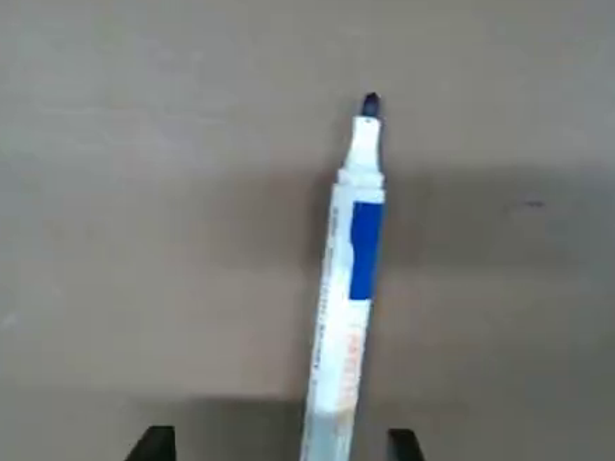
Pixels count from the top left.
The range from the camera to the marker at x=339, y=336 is 0.16 m.
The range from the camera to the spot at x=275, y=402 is 0.17 m.
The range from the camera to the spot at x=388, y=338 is 0.17 m.
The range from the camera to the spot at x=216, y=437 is 0.17 m.
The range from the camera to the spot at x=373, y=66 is 0.16 m.
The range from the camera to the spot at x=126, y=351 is 0.17 m.
